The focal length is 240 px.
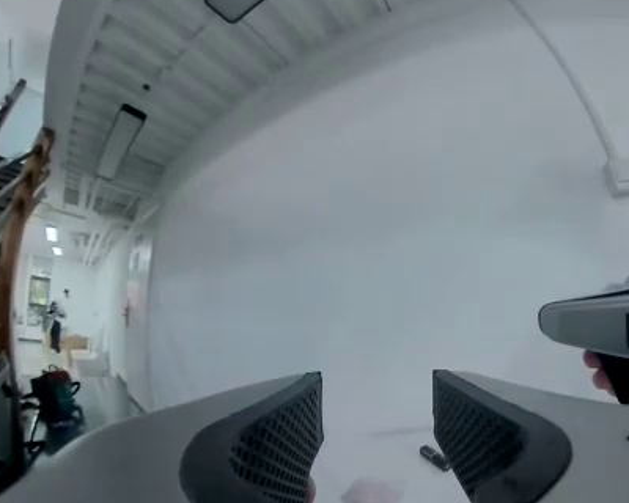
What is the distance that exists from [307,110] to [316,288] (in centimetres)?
85.0

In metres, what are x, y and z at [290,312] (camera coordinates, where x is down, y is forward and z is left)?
(0.226, 0.896, 0.095)

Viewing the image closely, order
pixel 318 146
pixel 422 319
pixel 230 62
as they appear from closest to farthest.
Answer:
pixel 422 319 → pixel 318 146 → pixel 230 62

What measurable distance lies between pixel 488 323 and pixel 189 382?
5.439 feet

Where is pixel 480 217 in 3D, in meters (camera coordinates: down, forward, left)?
(-0.093, 0.518, -0.428)

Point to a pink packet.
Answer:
(371, 492)

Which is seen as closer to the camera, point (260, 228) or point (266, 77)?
point (260, 228)

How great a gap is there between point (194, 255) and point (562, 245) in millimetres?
1786

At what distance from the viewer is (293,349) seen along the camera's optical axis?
856 millimetres

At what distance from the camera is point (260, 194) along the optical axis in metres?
1.164

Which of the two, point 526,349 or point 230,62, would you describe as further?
point 230,62

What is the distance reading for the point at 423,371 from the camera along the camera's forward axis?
544mm

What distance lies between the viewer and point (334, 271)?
0.798 meters

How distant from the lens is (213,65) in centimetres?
134.3

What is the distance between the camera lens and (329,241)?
834mm

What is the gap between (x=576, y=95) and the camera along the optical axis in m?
0.349

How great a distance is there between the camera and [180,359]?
149.5 centimetres

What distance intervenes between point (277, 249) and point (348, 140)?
0.518 m
